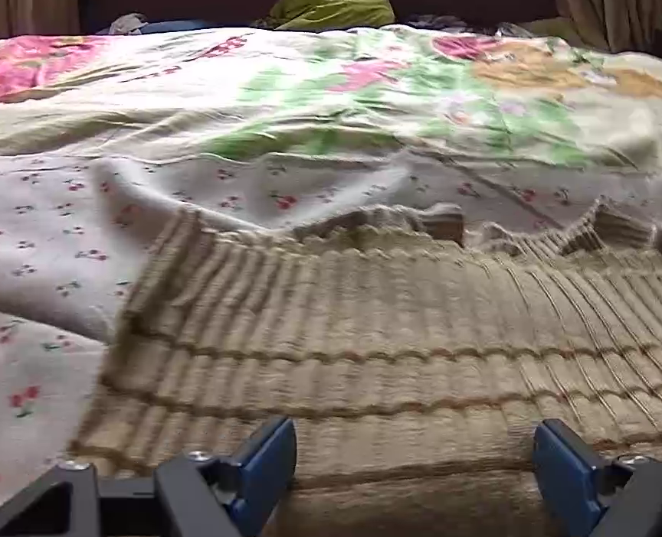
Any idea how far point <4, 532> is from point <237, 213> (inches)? The distance is about 11.4 inches.
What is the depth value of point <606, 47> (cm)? It's 146.3 centimetres away.
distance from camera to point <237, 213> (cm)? It's about 35.2 centimetres away.
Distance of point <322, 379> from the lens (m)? 0.186 metres from the camera.
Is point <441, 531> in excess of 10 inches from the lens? Nope.
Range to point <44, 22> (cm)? The depth is 174.6 centimetres.
